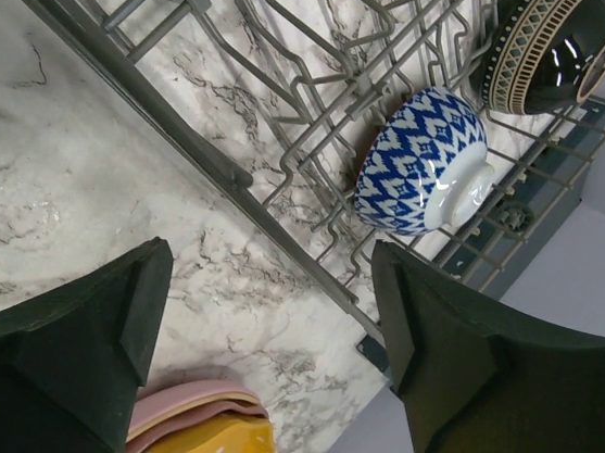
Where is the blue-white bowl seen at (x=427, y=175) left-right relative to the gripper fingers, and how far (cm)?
right by 9.4cm
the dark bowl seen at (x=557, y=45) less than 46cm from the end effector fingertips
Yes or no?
yes
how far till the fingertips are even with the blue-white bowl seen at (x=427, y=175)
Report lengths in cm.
~10.1cm
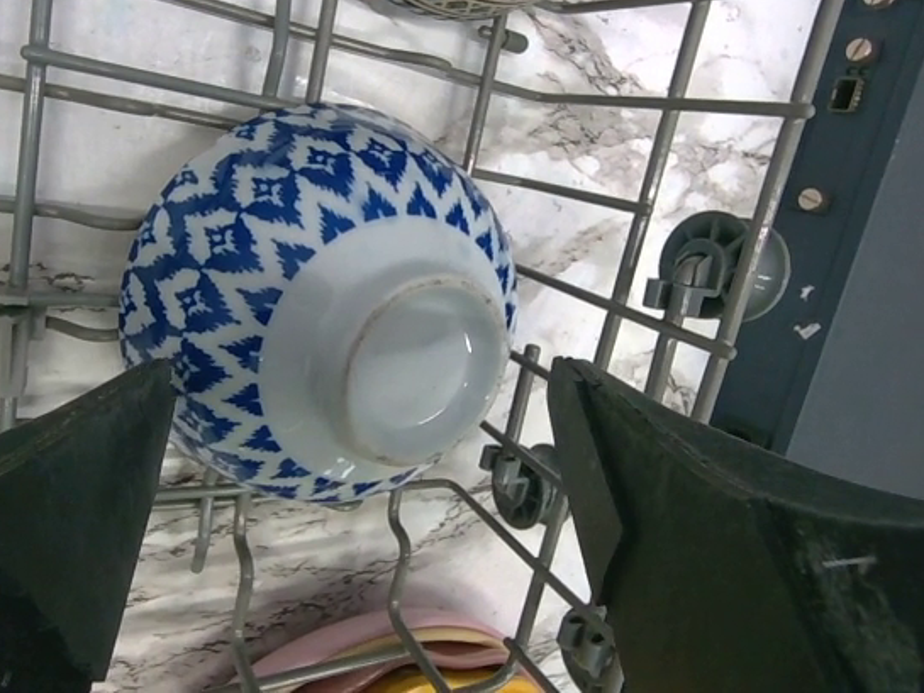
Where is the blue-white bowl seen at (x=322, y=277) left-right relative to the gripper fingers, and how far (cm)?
left by 0.9cm
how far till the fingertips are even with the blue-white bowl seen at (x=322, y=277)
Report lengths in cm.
~1.5cm
